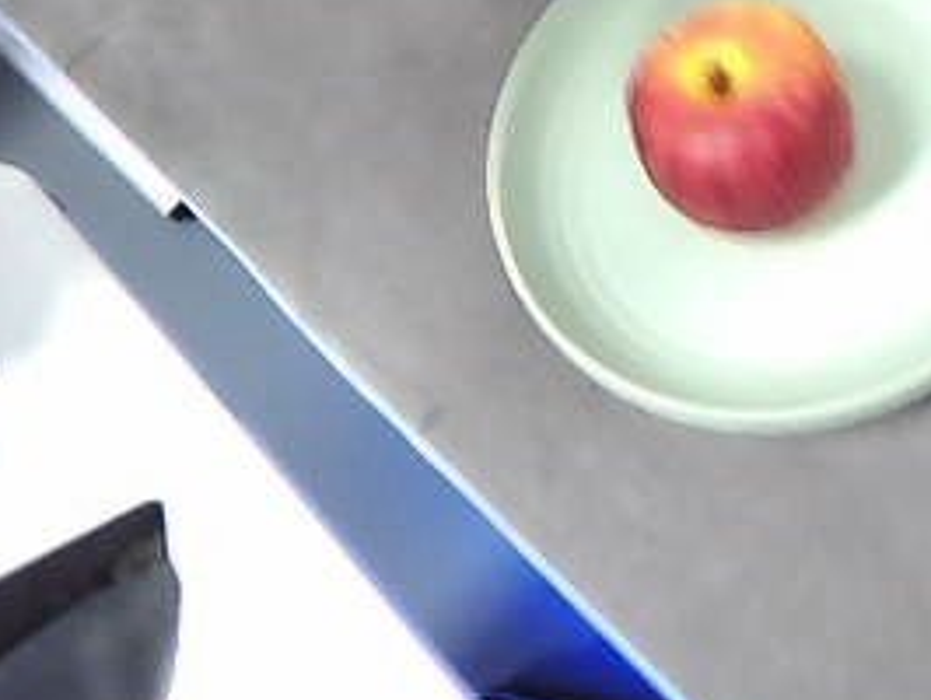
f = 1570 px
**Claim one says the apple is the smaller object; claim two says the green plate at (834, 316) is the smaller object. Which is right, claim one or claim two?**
claim one

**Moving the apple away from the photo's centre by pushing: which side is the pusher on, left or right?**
left

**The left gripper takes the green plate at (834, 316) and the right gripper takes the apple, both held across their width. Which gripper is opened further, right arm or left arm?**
left arm

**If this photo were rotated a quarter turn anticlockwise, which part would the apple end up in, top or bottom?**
top

